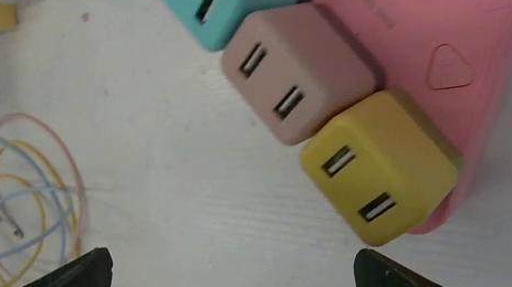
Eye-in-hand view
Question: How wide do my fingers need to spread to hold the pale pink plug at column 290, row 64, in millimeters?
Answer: 40

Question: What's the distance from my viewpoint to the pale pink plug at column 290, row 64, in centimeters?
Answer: 13.0

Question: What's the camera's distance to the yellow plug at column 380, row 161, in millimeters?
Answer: 128

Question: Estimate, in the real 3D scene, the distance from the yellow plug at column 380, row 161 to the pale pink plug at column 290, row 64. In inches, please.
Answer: 1.6

